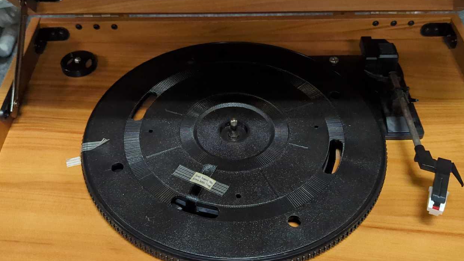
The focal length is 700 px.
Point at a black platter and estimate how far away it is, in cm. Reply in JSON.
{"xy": [240, 146], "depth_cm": 45.9}
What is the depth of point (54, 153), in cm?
47.1
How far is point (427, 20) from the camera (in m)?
0.546
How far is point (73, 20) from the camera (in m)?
0.542
